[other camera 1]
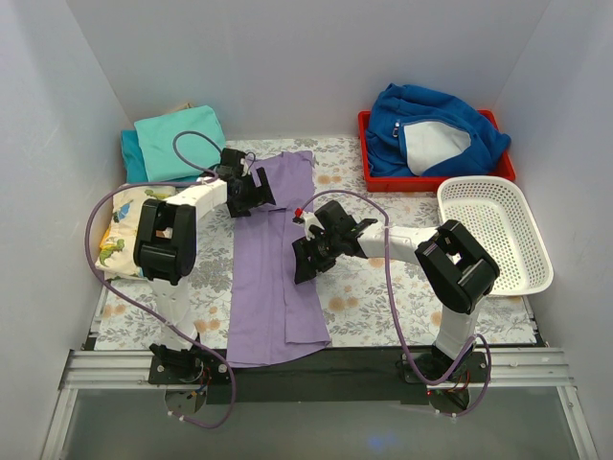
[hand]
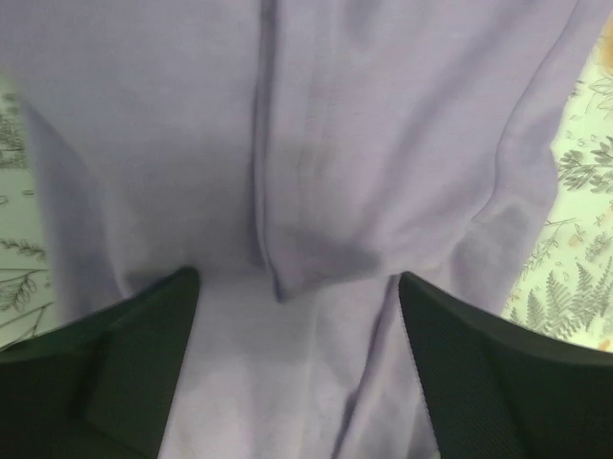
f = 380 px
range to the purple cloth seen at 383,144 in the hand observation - 0.168 m
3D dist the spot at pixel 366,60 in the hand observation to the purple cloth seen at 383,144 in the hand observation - 0.037 m
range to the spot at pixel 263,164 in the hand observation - 0.146 m
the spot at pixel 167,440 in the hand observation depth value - 0.187 m
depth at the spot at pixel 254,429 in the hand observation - 0.208 m
